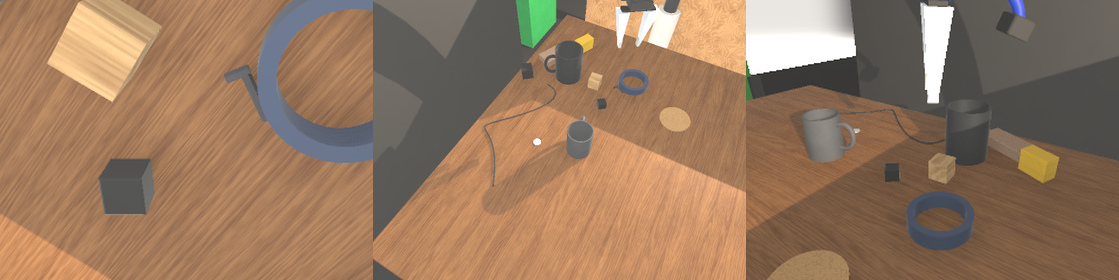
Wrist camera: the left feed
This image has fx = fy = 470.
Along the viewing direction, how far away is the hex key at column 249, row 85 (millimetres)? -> Roughly 261 millimetres from the viewpoint.
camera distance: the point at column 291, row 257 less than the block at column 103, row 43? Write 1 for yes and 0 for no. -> 0
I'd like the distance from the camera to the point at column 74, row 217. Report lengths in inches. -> 13.0 inches from the camera.
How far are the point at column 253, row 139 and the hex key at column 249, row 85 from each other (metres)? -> Around 0.037 metres.
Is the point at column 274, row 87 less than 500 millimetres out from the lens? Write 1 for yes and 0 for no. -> 1
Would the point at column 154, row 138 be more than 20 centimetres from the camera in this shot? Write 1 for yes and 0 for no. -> 1
